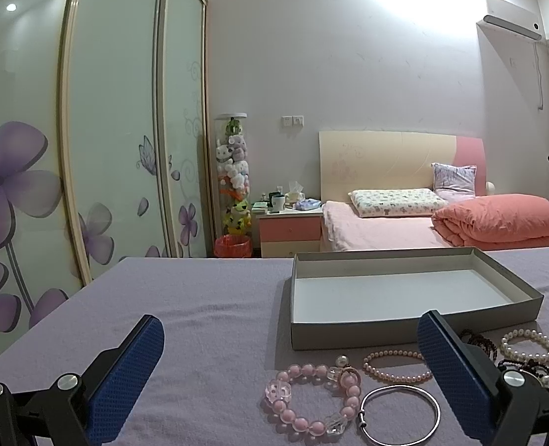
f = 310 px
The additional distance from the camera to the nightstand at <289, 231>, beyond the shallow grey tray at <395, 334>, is 1.86 meters.
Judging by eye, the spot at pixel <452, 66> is 2.06 meters from the camera.
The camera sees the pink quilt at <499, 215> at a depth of 1.15 meters.
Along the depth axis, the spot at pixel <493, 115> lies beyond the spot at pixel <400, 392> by 1.90 meters.
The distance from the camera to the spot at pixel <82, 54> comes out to 0.80 meters.
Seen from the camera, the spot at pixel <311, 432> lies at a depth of 0.19 meters.
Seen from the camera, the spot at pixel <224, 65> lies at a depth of 2.21 meters.
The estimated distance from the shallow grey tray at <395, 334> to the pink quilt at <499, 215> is 1.28 meters.
